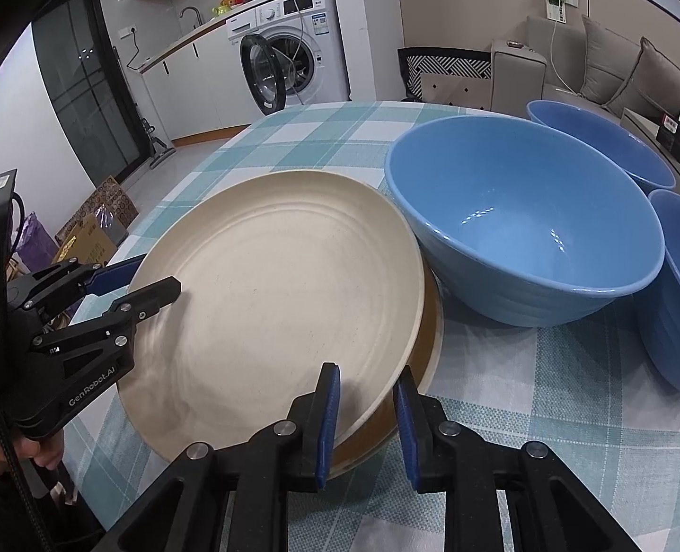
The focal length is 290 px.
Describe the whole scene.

Black robotic grippers are handling a cream plate above a table covered with a checkered cloth, with another plate beneath it. Several blue bowls sit on the right side of the table. In the background are a washing machine, white cabinets, a dark-framed door and a grey sofa with cushions.

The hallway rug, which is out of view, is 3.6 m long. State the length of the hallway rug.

3.6 m

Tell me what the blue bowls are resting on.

The blue bowls are on the table covered with a checkered cloth.

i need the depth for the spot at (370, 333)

0.140m.

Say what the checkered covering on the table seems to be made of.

It seems to be made of woven fabric.

